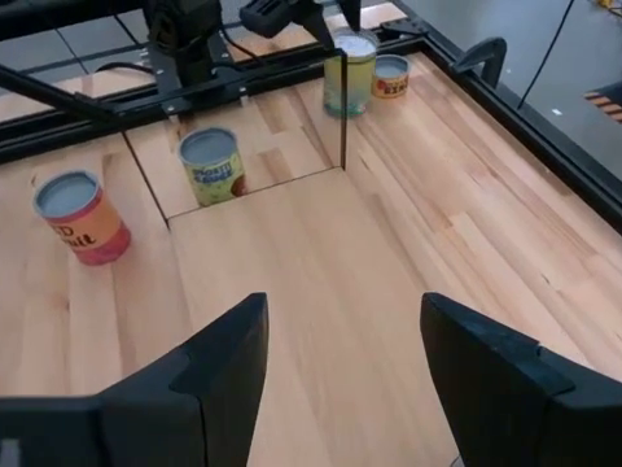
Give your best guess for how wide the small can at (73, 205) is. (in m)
0.056 m.

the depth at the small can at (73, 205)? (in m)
0.409 m.

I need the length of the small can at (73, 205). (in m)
0.103 m.

